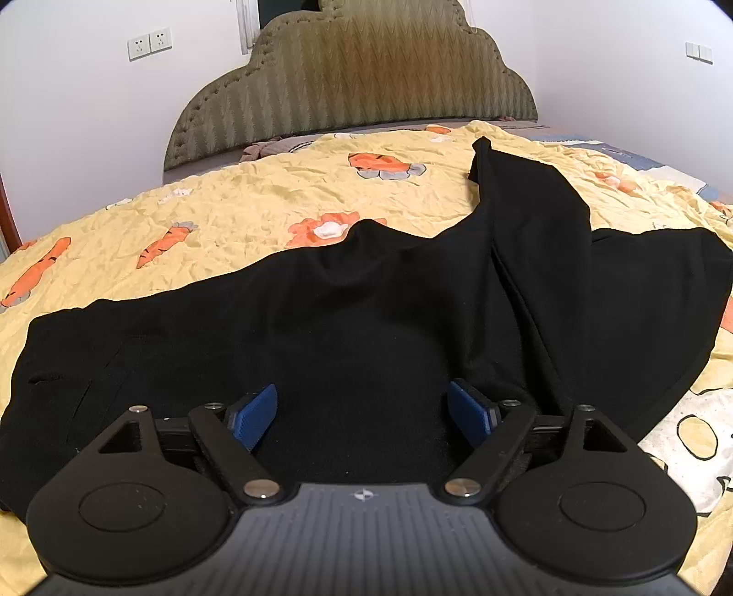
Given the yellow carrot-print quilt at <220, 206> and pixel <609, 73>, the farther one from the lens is pixel <609, 73>.
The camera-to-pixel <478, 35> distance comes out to 137.7 centimetres.
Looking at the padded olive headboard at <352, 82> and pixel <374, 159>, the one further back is the padded olive headboard at <352, 82>.
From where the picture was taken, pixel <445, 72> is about 141.8 centimetres away.
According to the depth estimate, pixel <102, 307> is 19.7 centimetres from the camera.
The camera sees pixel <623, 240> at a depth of 26.3 centimetres.
